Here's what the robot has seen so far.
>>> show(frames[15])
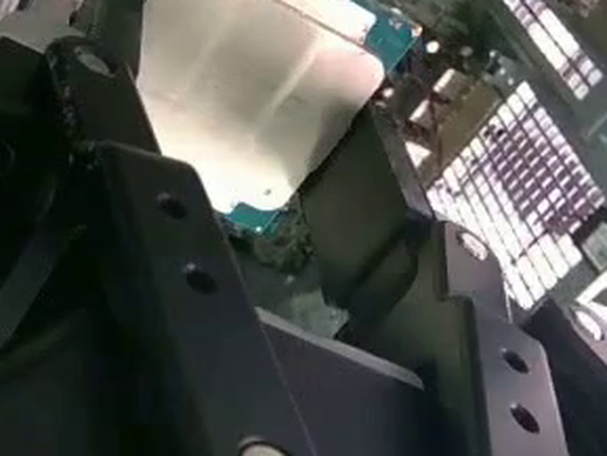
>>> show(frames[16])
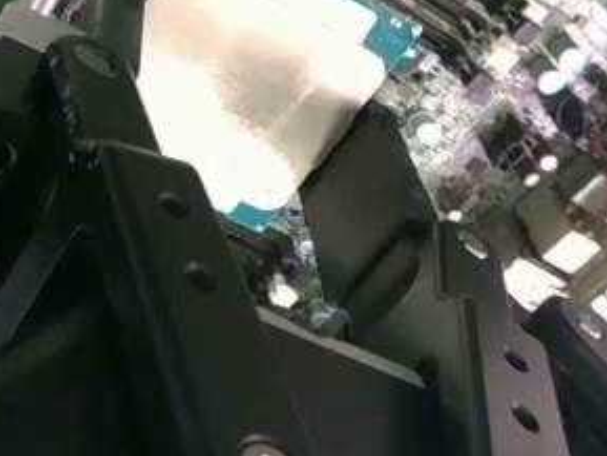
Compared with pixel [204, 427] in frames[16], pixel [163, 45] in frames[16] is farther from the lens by 69mm.
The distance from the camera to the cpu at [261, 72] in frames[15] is 139mm.
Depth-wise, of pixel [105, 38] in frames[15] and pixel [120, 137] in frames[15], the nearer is pixel [120, 137] in frames[15].
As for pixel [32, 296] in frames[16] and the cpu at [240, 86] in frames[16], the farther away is the cpu at [240, 86] in frames[16].
